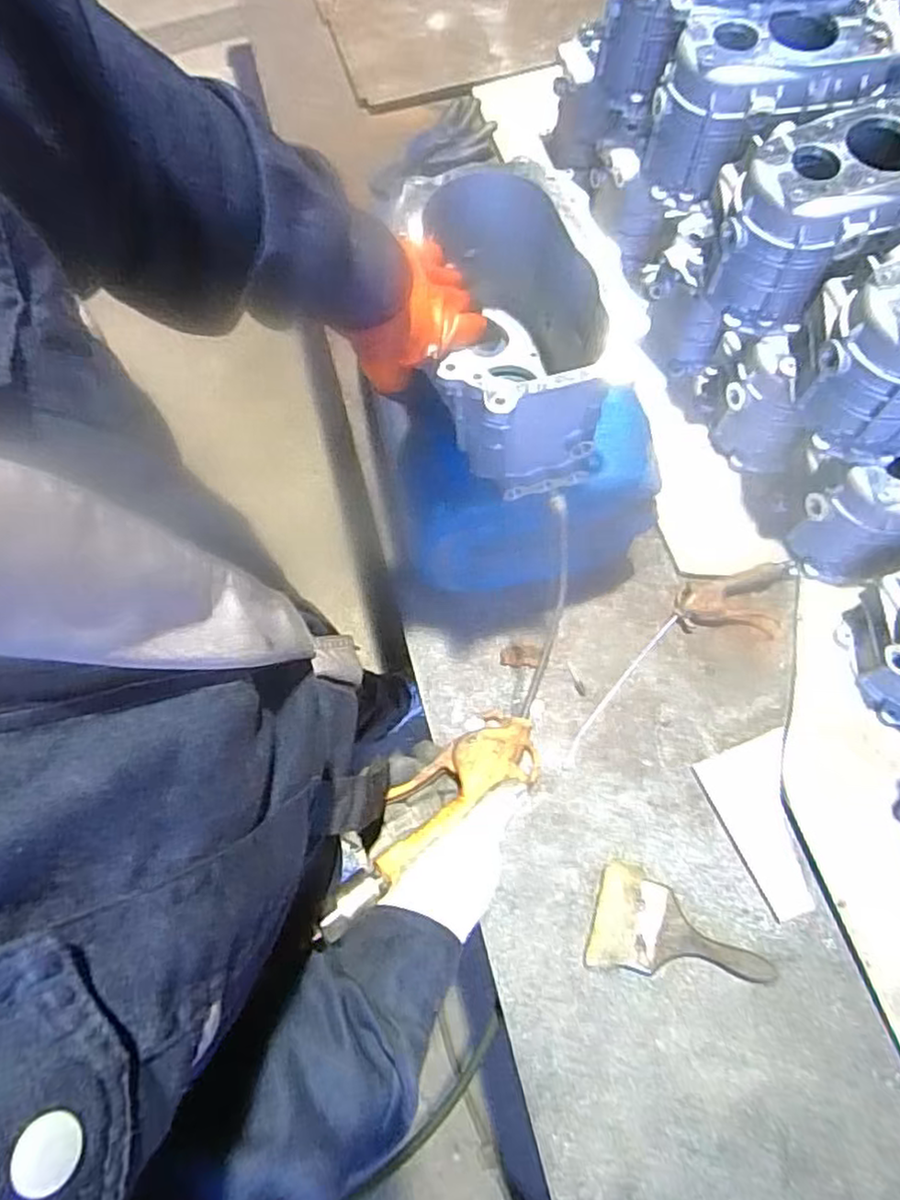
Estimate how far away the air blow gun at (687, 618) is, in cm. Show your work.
Edge pixels: (566, 762), (793, 565)
Actual size ≈ 37.6 cm
Size in pixels = √((793 - 566)² + (762 - 565)²) = 301 px
Focal length ≈ 680 px
Distance from the camera = focal length × actual size / size in pixels = 680 × 37.6 / 301 = 84.9 cm
